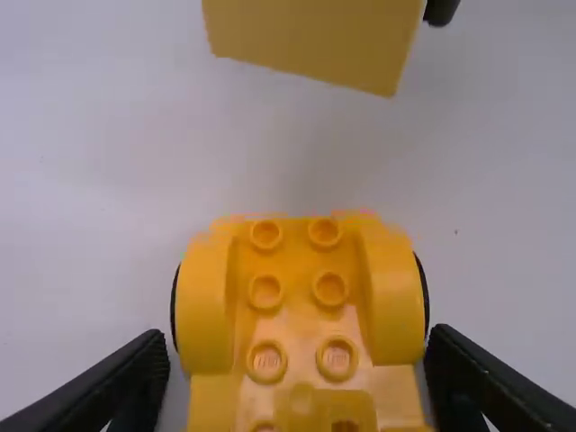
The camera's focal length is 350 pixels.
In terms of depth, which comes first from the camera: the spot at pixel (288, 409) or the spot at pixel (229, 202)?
the spot at pixel (288, 409)
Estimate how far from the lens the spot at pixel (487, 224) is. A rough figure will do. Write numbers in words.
twelve centimetres
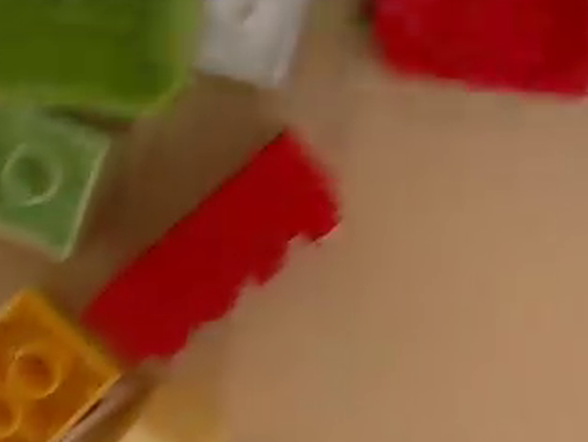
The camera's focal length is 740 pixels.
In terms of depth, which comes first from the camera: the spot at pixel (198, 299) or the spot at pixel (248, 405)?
the spot at pixel (198, 299)
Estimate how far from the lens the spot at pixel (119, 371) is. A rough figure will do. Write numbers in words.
eighteen centimetres
